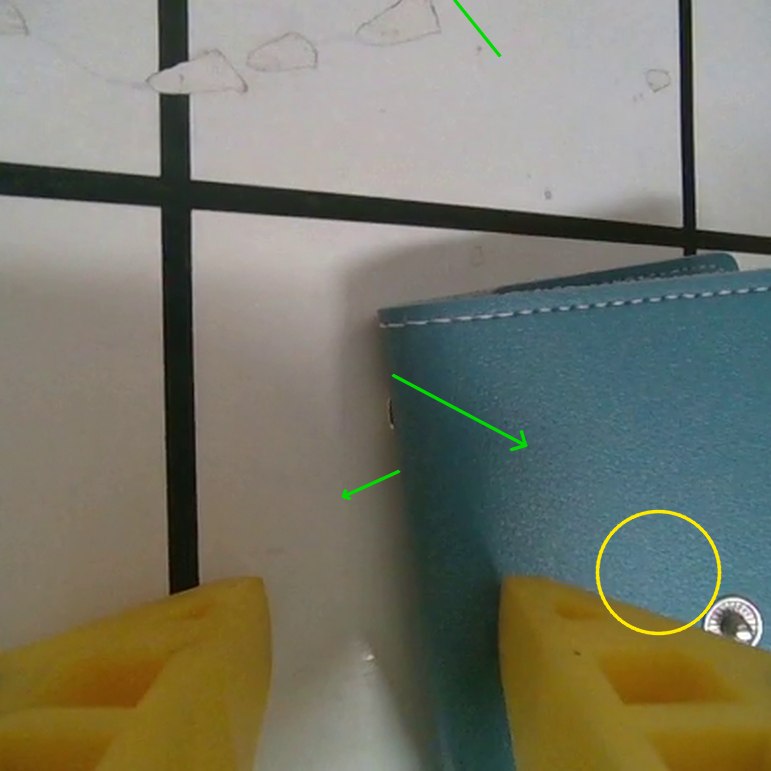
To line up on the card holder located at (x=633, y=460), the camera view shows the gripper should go up.
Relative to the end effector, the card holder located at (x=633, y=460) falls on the right.
